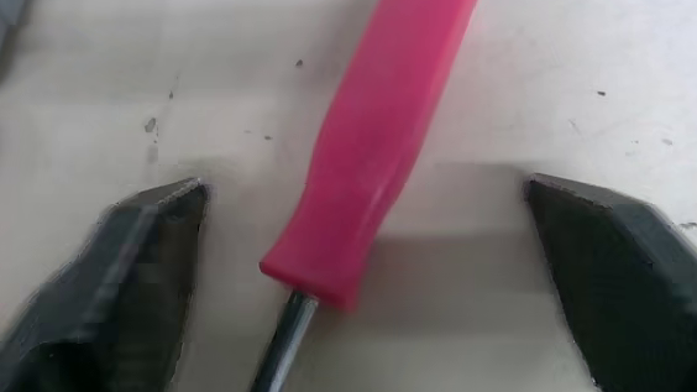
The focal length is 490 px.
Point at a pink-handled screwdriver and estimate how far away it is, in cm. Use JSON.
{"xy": [391, 115], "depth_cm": 9.1}
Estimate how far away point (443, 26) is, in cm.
9.6
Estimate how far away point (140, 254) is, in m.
0.067
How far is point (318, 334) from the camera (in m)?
0.091
